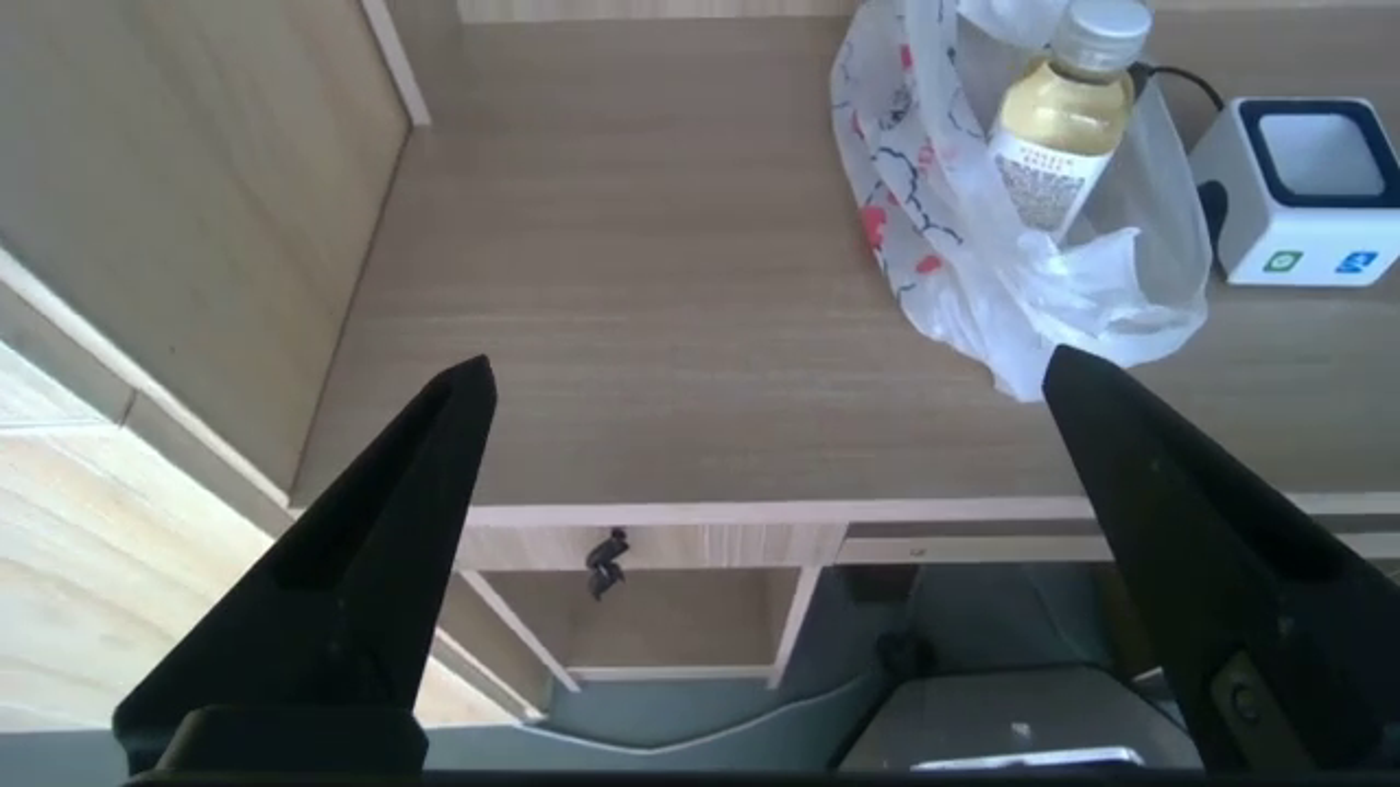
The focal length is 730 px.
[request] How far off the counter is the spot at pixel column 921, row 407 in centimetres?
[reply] 0.0
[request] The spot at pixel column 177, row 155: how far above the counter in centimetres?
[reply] 14.8
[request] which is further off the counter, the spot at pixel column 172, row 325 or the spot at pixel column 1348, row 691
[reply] spot at pixel column 1348, row 691
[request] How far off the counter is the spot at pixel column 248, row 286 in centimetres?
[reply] 8.3
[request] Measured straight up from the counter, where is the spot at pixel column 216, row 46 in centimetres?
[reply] 15.9
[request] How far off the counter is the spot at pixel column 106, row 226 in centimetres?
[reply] 15.9
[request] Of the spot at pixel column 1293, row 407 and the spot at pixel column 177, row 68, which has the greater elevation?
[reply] spot at pixel column 177, row 68
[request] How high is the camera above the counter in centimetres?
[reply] 35.2
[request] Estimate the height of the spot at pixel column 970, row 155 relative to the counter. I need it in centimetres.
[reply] 10.3
